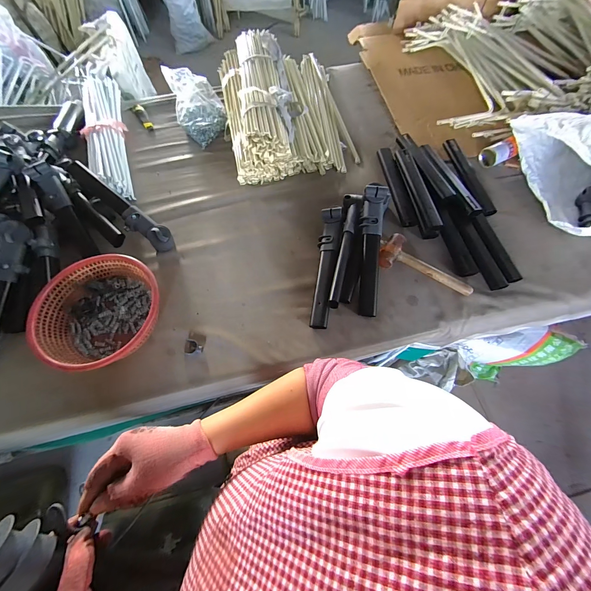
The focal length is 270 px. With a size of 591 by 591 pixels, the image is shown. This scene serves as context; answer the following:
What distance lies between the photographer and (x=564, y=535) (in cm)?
17.7

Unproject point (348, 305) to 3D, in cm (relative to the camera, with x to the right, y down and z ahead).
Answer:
(14.6, 2.7, 75.5)

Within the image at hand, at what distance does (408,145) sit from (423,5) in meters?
0.923

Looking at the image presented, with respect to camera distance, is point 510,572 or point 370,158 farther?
point 370,158

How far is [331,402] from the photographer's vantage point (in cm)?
30.0

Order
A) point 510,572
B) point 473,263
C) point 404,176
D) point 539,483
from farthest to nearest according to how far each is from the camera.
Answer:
point 404,176 → point 473,263 → point 539,483 → point 510,572

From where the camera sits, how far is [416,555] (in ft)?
0.470

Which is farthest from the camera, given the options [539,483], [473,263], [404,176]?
[404,176]

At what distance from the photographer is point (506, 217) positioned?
33.31 inches

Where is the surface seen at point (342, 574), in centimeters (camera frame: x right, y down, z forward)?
(2.8, 16.3, 16.0)

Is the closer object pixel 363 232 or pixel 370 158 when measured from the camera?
pixel 363 232

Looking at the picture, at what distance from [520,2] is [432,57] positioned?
1.725 feet

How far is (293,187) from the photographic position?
3.158 feet

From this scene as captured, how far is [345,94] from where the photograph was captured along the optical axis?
116.0cm

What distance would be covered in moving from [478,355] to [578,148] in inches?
34.48

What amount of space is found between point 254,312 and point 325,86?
1.078 metres

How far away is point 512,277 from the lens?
75.3 cm

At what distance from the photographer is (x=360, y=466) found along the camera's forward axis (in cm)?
17.6

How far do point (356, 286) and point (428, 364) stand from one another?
687mm

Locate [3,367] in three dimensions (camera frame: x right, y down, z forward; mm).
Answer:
(-752, 187, 703)

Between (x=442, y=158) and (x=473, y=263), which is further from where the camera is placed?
(x=442, y=158)

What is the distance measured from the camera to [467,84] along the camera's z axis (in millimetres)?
1112

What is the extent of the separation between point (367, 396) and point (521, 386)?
1581 mm
